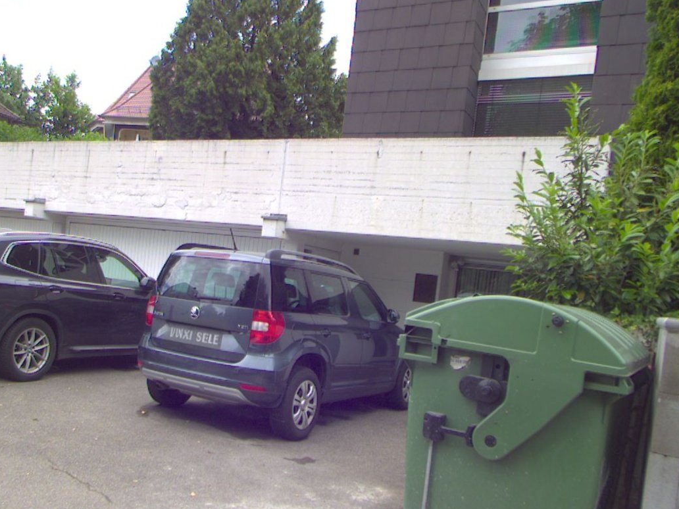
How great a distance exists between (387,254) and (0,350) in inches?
271

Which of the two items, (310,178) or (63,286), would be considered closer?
(63,286)

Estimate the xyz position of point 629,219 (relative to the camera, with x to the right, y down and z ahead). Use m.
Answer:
(2.05, -0.23, 5.00)

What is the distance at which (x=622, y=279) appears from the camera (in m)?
4.59

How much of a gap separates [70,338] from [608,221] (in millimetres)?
5675

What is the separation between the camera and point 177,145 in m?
10.9

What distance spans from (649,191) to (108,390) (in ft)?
17.9

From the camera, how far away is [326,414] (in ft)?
23.6

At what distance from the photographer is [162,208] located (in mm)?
10938

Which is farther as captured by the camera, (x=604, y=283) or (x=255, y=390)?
(x=255, y=390)

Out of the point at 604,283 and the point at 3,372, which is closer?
the point at 604,283

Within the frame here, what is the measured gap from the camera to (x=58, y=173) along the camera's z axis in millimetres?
12014

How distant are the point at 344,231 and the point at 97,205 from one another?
16.2 feet

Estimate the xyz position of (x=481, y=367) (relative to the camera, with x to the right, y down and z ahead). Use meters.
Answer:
(0.68, 0.53, 3.23)

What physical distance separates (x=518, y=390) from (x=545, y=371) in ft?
0.47

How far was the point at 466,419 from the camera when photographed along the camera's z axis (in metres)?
3.25

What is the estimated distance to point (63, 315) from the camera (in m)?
7.16

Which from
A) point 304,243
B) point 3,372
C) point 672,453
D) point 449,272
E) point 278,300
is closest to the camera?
point 672,453

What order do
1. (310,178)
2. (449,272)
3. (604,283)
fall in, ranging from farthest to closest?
1. (449,272)
2. (310,178)
3. (604,283)

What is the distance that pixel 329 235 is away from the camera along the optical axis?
1005 cm

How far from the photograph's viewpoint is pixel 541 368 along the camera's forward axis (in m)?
3.04

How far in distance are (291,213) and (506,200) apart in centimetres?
310

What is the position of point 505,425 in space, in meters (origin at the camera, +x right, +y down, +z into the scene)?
(0.76, 0.77, 3.08)
